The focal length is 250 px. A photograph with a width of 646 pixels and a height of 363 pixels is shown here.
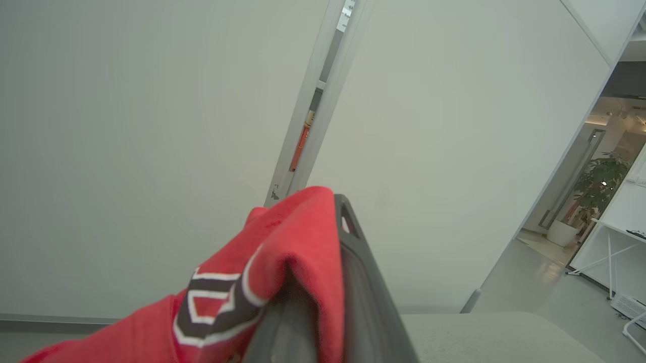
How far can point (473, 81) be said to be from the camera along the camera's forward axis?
65.6 cm

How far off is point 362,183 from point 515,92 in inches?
21.62

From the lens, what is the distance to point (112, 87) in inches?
16.28

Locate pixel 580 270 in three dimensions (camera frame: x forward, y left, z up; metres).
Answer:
(2.720, -2.989, -1.034)

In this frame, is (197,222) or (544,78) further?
(544,78)

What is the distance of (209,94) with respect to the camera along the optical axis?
46.8cm

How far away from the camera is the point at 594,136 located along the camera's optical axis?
11.423ft

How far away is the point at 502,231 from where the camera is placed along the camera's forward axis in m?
0.97

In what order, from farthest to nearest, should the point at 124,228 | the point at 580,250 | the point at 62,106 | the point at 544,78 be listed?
the point at 580,250
the point at 544,78
the point at 124,228
the point at 62,106

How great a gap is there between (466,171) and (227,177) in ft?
2.31

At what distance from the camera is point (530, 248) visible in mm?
3270

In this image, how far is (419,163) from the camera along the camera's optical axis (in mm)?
701

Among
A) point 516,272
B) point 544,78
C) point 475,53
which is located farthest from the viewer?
point 516,272

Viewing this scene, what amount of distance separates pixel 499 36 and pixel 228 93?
698mm

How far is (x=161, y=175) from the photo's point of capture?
1.629ft

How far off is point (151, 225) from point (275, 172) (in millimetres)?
289

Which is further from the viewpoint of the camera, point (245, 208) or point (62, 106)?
point (245, 208)

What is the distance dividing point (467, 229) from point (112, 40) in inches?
42.63

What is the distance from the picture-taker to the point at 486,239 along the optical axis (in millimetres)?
952

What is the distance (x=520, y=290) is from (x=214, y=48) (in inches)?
102.47

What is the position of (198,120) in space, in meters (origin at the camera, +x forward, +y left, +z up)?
(0.480, 0.245, 0.119)

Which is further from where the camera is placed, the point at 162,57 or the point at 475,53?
the point at 475,53

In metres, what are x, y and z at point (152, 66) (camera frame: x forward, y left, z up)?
(0.420, 0.297, 0.200)
